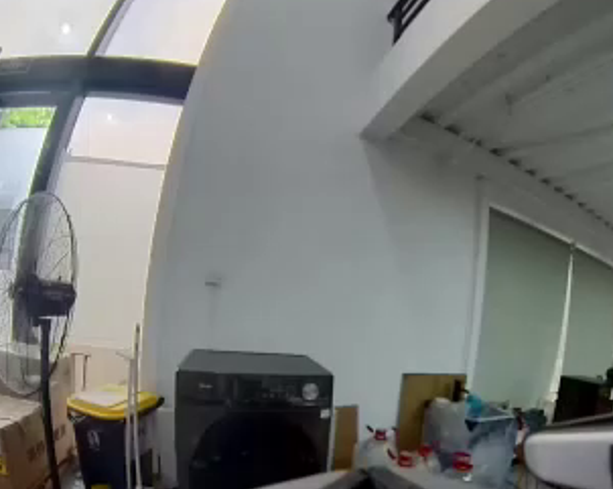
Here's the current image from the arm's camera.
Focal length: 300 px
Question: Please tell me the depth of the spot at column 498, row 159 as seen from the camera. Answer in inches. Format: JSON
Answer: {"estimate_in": 93.4}

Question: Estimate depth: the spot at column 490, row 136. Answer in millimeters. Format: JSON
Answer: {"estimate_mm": 2196}

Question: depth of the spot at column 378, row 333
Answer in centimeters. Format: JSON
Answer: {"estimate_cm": 191.8}

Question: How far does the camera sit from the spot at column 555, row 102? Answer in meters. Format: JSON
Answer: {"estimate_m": 1.572}

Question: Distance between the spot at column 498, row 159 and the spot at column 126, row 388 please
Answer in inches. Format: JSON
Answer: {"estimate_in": 125.5}

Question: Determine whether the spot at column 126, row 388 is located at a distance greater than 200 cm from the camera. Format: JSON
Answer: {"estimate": false}

